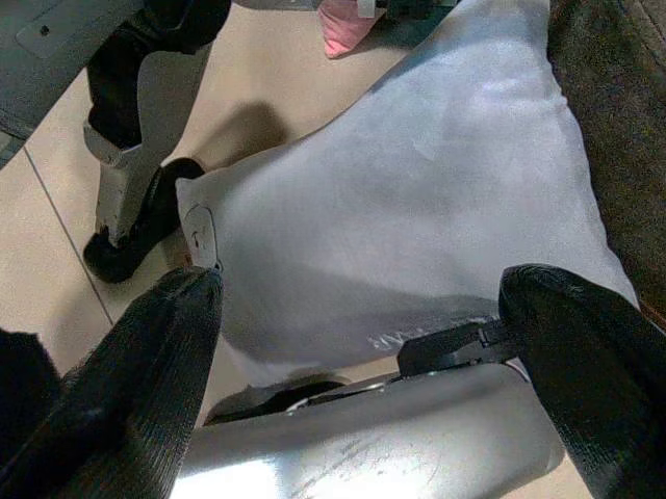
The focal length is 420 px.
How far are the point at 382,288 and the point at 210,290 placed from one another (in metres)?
0.211

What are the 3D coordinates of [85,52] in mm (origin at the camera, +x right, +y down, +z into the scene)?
(-181, -137, 303)

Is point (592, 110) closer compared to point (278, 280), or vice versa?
point (592, 110)

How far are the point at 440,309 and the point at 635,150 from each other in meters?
0.147

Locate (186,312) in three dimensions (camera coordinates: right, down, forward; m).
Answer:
(-0.027, 0.013, 0.076)

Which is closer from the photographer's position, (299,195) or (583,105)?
(583,105)

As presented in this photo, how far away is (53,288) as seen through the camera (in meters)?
0.601

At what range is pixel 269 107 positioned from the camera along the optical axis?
625 millimetres

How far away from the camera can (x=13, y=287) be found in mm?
607

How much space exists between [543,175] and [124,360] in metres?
0.236

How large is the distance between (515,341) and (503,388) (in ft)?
0.390

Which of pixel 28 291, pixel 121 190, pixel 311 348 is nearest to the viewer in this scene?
pixel 311 348

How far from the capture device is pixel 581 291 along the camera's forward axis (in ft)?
0.254

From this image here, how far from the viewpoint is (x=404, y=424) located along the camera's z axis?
0.168m

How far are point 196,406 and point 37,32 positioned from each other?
0.295 m

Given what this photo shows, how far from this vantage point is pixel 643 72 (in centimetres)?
22.2

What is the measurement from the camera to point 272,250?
377mm

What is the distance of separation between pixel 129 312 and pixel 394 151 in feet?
0.742

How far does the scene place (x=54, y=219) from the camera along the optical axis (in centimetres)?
62.4

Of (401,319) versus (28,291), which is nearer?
(401,319)

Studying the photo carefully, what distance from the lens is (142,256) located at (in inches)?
22.76

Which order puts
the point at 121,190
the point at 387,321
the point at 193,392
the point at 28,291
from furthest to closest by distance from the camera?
1. the point at 28,291
2. the point at 121,190
3. the point at 387,321
4. the point at 193,392

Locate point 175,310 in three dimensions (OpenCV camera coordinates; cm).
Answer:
(-2.8, 1.2, 7.3)
